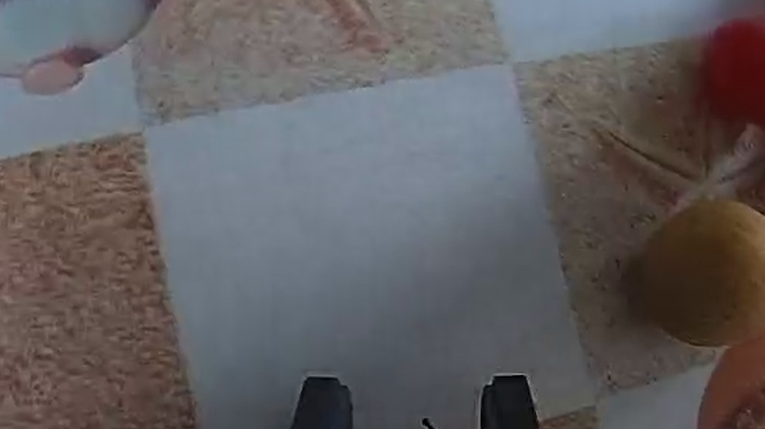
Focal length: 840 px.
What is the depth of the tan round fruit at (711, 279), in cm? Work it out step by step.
Physical size ≈ 2.5 cm
Opposite edges: (670, 335), (760, 213)
Apparent size = √((760 - 670)² + (335 - 213)²) = 152 px
Depth = focal length × physical size / apparent size = 840 × 2.5 / 152 = 13.8 cm
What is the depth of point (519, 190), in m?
0.144
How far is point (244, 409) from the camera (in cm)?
12.8
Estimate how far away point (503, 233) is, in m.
0.141
